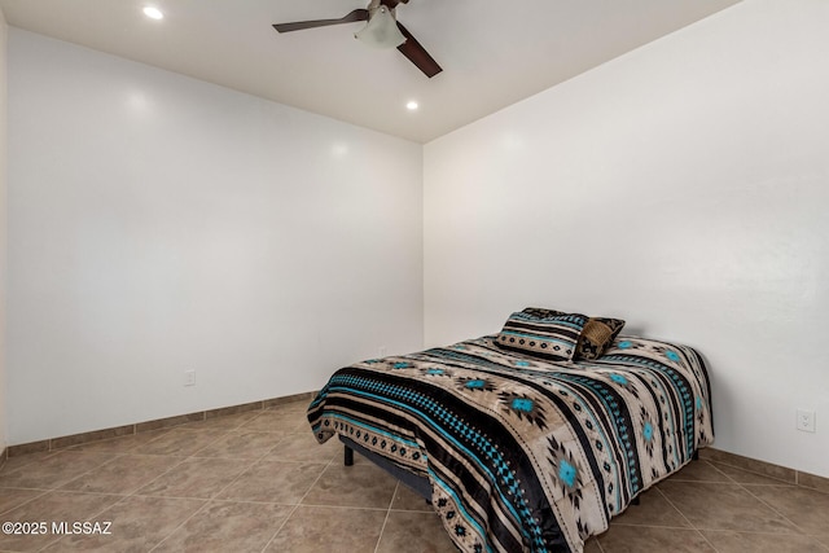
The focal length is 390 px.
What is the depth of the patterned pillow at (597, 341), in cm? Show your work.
Edge pixels: (610, 317), (580, 360)
Real size ≈ 33.1 cm
Apparent size = √((610 − 580)² + (360 − 317)²) = 52 px
Depth = focal length × real size ÷ apparent size = 390 × 33.1 ÷ 52 = 248.2 cm
